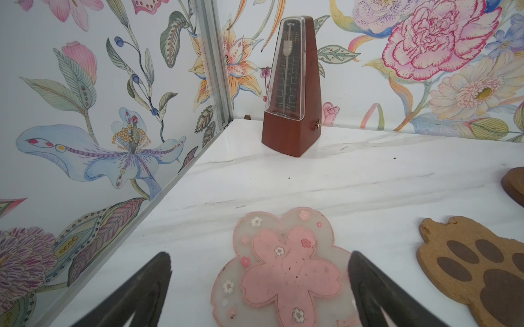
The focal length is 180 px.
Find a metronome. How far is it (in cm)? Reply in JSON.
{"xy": [293, 105], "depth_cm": 31.5}
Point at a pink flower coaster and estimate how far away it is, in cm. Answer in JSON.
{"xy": [282, 285], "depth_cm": 18.0}
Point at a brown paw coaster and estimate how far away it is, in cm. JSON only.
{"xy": [472, 262], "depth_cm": 18.3}
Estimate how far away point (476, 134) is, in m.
0.385
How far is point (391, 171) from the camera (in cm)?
29.6
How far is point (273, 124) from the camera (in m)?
0.348
